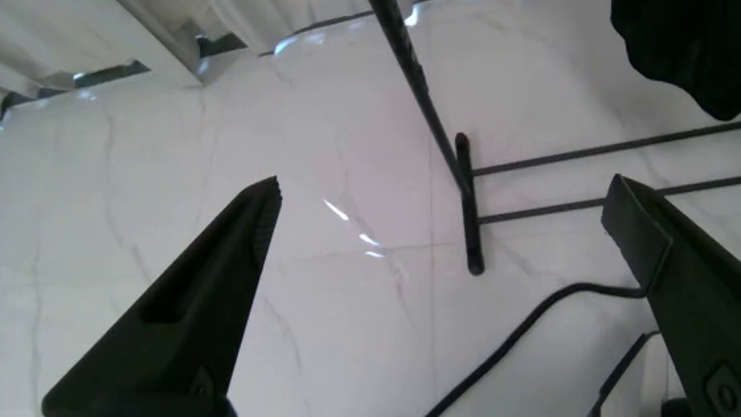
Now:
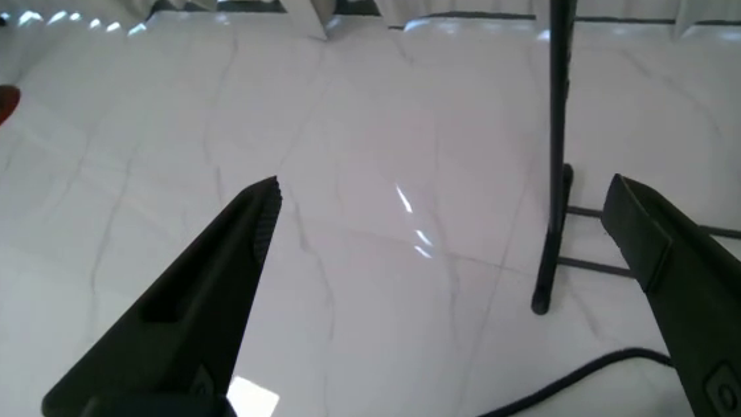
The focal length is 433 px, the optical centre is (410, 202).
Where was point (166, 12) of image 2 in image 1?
[19, 106]
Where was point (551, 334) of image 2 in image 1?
[493, 289]
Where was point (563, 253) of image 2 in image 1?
[481, 214]
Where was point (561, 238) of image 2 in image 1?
[476, 201]
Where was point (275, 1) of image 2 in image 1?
[135, 63]
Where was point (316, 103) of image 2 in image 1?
[212, 150]
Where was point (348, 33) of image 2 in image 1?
[221, 72]
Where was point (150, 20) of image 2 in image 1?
[4, 119]
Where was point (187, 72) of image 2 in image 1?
[66, 160]
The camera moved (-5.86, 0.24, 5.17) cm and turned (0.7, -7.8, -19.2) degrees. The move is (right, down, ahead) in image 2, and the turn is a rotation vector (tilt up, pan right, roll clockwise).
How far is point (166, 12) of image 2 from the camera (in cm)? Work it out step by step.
Match in image 1: (19, 106)
Lens distortion: too large to triangulate
Estimated depth ≈ 214.4 cm
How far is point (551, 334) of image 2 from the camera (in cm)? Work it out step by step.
Match in image 1: (493, 289)
Lens distortion: small
Without the rotation = (493, 289) rotated by (-0.7, 7.8, 19.2) degrees = (519, 330)
Disparity in x = 519 - 551 = -32 px
Pixels from centre = 519 - 410 = 109 px
Depth = (focal length · move right - pixels from centre · move ahead) / disparity = (433 · (-5.86) - 109 · 5.17) / (-32) = (-2537.38 - 563.53) / (-32) = -3100.91 / (-32) = 96.9 cm
